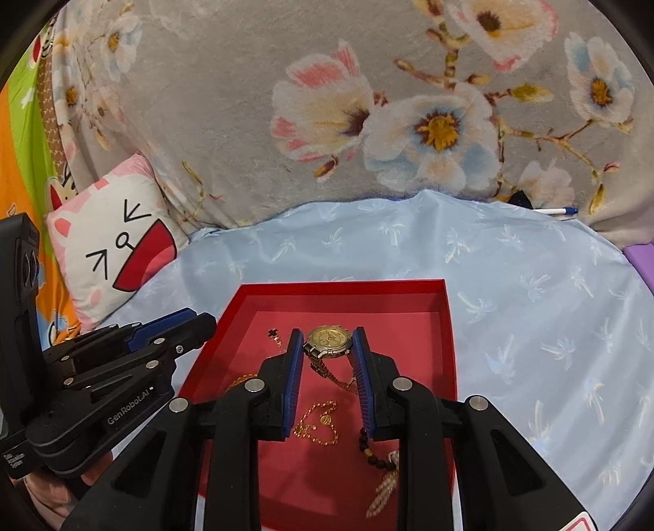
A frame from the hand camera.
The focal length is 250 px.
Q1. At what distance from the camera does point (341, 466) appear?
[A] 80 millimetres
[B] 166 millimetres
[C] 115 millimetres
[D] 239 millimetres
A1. [B] 166 millimetres

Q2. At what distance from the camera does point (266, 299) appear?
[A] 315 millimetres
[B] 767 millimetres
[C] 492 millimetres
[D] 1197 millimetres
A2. [A] 315 millimetres

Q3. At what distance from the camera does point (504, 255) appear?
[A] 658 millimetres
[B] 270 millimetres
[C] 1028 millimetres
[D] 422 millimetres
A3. [B] 270 millimetres

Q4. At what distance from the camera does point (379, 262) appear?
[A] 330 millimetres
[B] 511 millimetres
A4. [A] 330 millimetres

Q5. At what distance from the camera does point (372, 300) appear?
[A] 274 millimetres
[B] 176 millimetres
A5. [A] 274 millimetres

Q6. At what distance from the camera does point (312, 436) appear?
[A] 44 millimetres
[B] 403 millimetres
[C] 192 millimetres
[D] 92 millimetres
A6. [C] 192 millimetres

